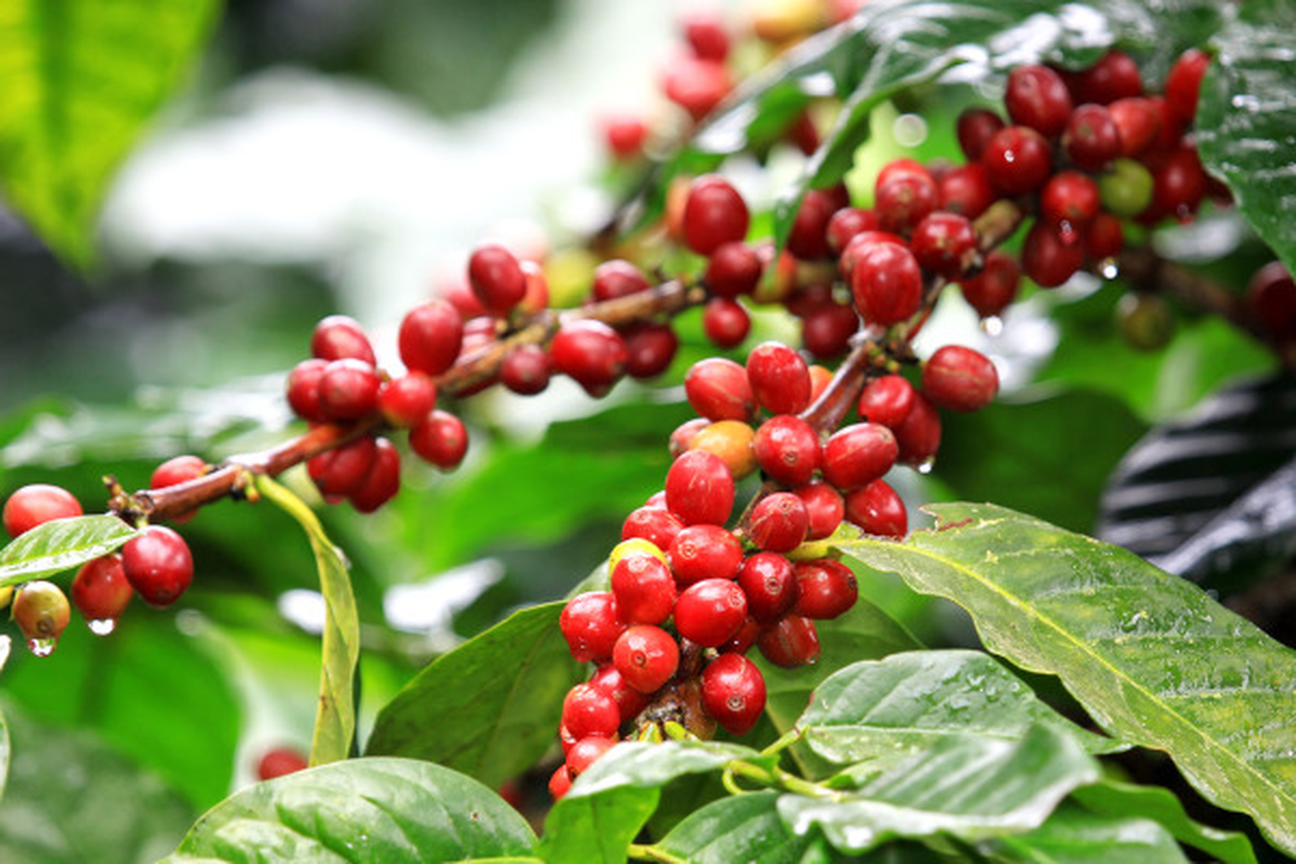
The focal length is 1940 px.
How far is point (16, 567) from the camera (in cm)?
43.6
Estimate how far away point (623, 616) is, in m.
0.43
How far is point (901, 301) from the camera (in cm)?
49.1
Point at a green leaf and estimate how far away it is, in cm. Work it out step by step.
Position in the image: (927, 707)
Edges: (802, 716), (1117, 741)
Apparent size = √((1117 - 802)² + (741 - 716)²) = 316 px
Real size ≈ 6.8 cm
Depth = focal length × real size / apparent size = 1940 × 6.8 / 316 = 41.7 cm
